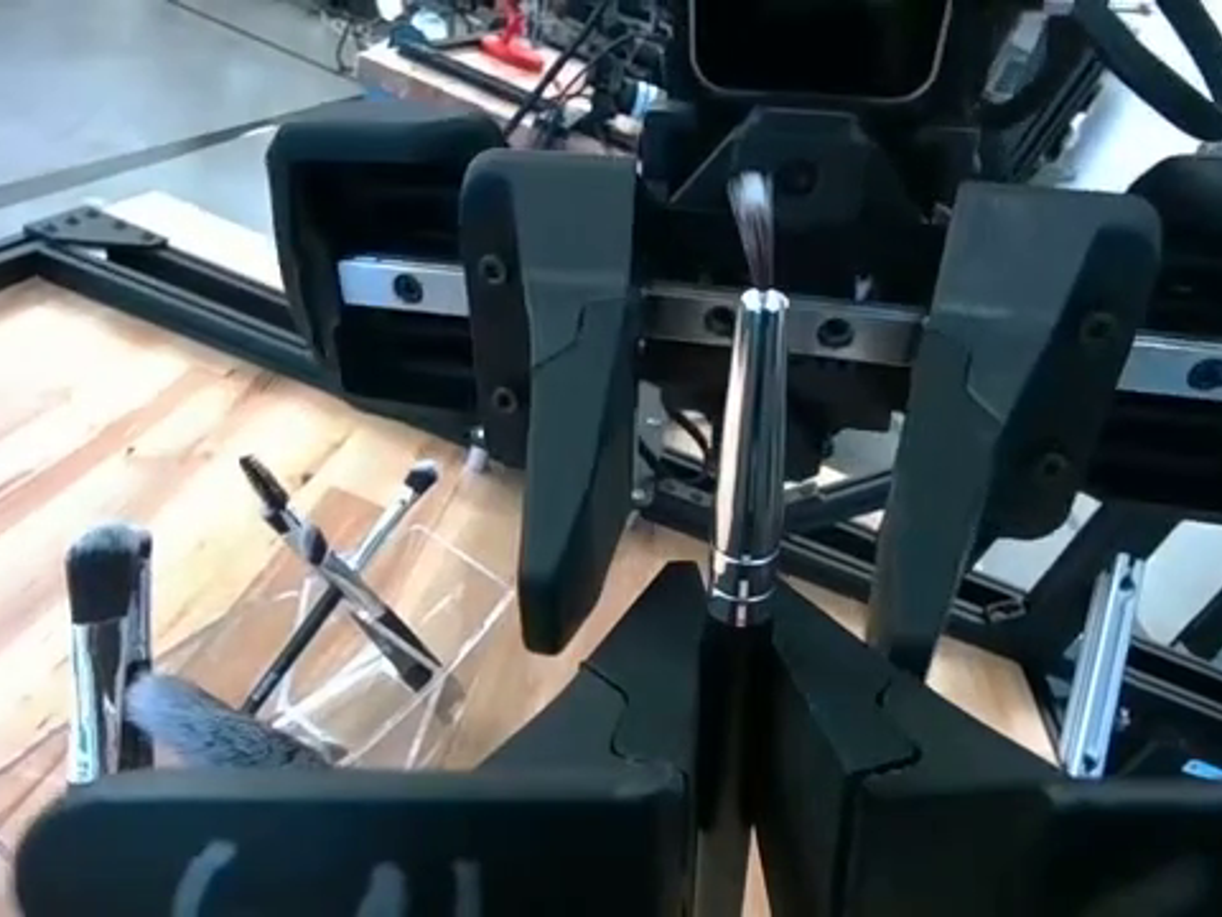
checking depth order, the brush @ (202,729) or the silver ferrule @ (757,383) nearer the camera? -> the silver ferrule
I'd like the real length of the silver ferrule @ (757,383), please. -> 3.5 centimeters
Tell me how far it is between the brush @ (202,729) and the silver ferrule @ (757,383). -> 17.5 centimeters
